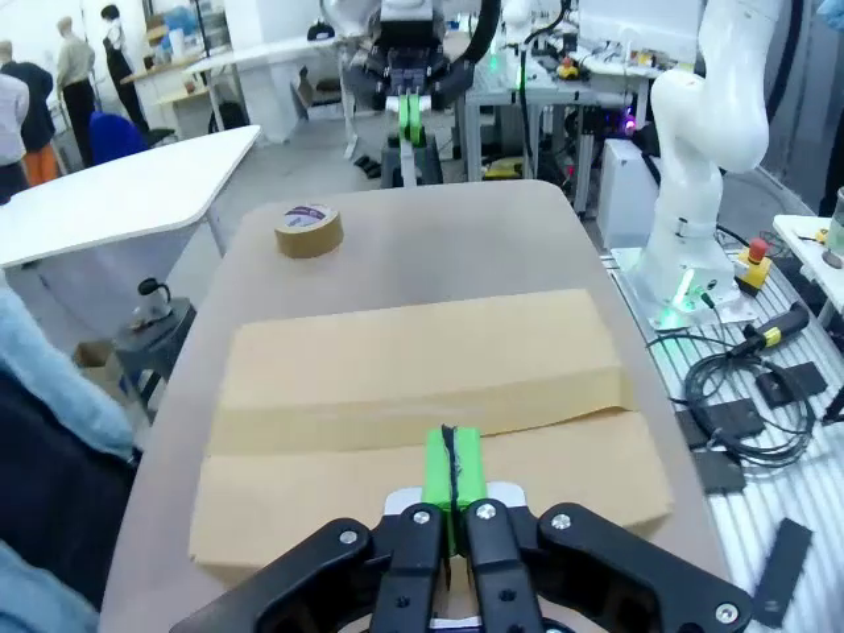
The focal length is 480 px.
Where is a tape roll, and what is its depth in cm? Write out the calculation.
Position in the image: (310, 231)
Edge pixels: (276, 235), (340, 227)
Size in pixels = √((340 − 276)² + (235 − 227)²) = 64 px
Physical size ≈ 10.1 cm
Distance from the camera = focal length × physical size ÷ size in pixels = 480 × 10.1 ÷ 64 = 75.8 cm
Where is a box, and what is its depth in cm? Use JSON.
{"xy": [422, 397], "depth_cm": 38.7}
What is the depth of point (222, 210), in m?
2.925
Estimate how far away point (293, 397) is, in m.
0.394
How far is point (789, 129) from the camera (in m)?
2.512
